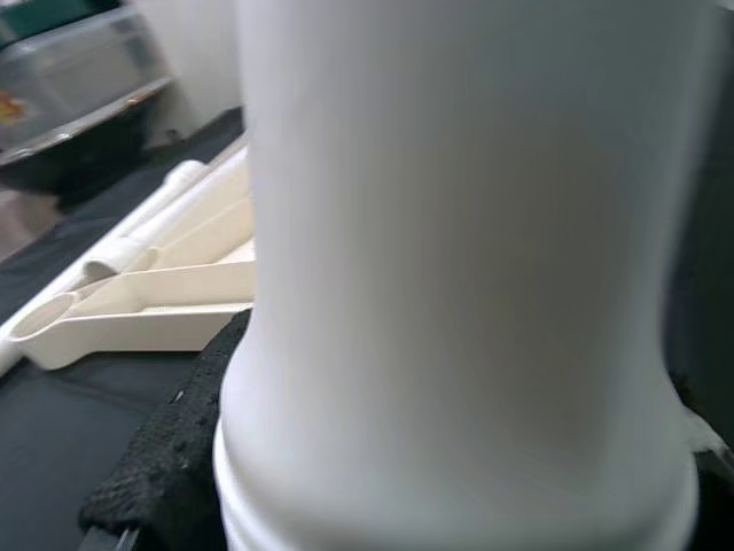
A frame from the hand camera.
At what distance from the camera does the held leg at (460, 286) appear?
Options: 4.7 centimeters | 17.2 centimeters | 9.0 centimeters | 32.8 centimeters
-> 9.0 centimeters
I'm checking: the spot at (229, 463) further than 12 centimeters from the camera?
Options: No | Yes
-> No
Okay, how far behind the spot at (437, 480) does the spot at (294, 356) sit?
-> 2.1 centimeters.
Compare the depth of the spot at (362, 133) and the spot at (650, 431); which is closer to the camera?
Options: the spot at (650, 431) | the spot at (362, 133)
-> the spot at (650, 431)
